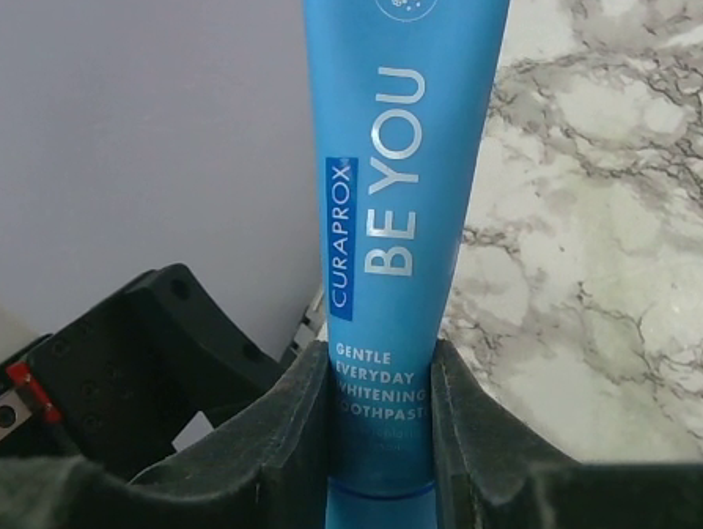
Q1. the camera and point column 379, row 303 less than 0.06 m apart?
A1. nope

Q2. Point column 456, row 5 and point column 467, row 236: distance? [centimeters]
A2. 41.4 cm

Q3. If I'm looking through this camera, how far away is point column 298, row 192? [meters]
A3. 0.651 m

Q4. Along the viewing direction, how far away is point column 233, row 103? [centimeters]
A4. 58.7 cm

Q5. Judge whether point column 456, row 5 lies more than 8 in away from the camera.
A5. nope

